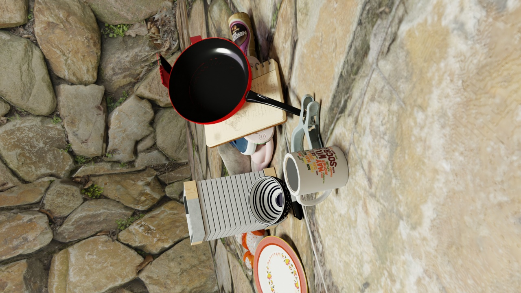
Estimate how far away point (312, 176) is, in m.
0.622
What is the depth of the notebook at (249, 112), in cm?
90.1
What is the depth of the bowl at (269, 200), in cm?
93.4
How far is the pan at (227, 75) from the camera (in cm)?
85.5
